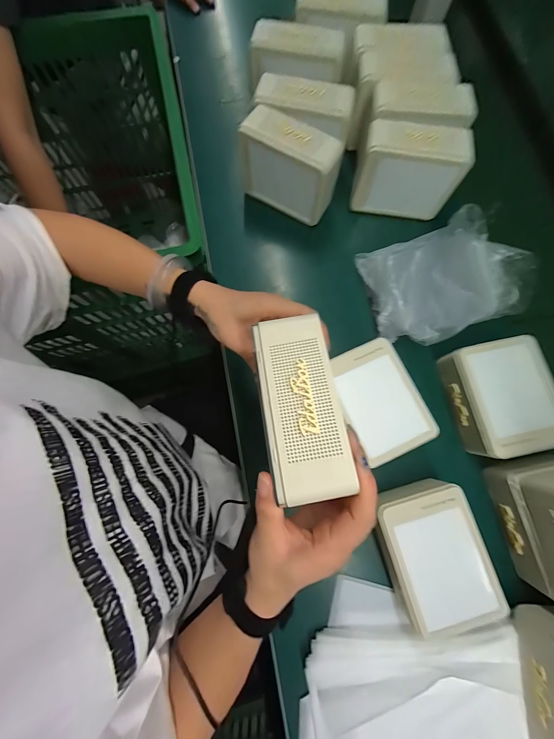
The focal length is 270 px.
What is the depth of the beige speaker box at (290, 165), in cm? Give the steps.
Edge pixels: (238, 135), (336, 182)
Real size ≈ 16.2 cm
Apparent size = √((336 − 238)² + (182 − 135)²) = 109 px
Depth = focal length × real size ÷ apparent size = 270 × 16.2 ÷ 109 = 40.1 cm
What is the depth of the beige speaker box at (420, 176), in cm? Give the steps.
Edge pixels: (357, 162), (466, 175)
Real size ≈ 16.2 cm
Apparent size = √((466 − 357)² + (175 − 162)²) = 110 px
Depth = focal length × real size ÷ apparent size = 270 × 16.2 ÷ 110 = 39.8 cm
